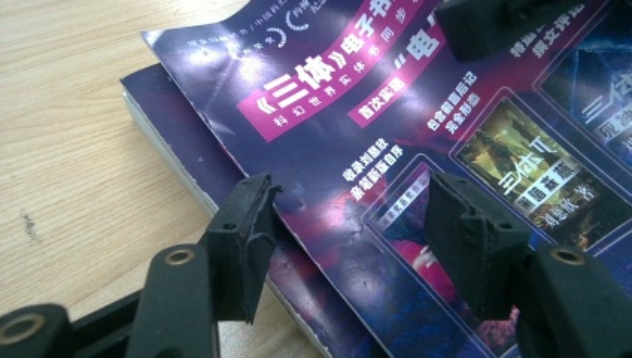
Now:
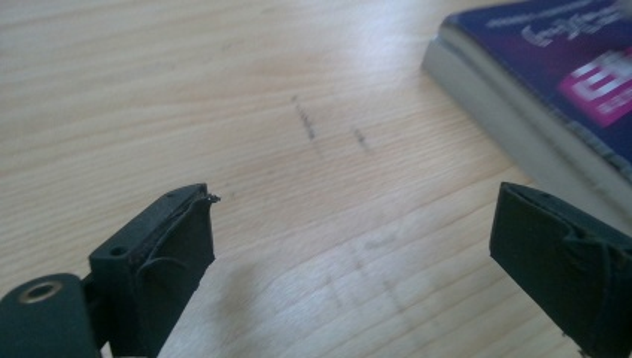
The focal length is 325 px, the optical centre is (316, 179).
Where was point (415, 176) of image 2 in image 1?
[87, 260]
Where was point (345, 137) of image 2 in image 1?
[8, 227]
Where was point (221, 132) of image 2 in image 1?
out of view
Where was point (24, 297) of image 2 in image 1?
on the gripper
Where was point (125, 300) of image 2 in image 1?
on the gripper
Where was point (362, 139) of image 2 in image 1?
[31, 225]
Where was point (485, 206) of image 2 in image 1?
hidden
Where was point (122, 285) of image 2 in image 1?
on the gripper
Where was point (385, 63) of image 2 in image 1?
[92, 121]
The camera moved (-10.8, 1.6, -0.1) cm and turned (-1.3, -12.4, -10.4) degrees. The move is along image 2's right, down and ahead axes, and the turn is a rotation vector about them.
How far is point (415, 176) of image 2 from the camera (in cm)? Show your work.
Match in image 1: (87, 260)
Lens distortion: small
Without the rotation = (87, 260) rotated by (1.3, 12.4, 10.4) degrees = (171, 212)
Shift in x = 171 - 415 = -244 px
Pixels from centre = 171 - 316 = -145 px
Depth = (focal length * move right - pixels from centre * move ahead) / shift = (325 * (-10.8) - (-145) * (-0.1)) / (-244) = (-3510 - 14.5) / (-244) = -3524.5 / (-244) = 14.4 cm
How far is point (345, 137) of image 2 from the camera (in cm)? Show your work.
Match in image 1: (8, 227)
Lens distortion: small
Without the rotation = (8, 227) rotated by (1.3, 12.4, 10.4) degrees = (118, 171)
Shift in x = 118 - 345 = -227 px
Pixels from centre = 118 - 316 = -198 px
Depth = (focal length * move right - pixels from centre * move ahead) / shift = (325 * (-10.8) - (-198) * (-0.1)) / (-227) = (-3510 - 19.8) / (-227) = -3529.8 / (-227) = 15.5 cm
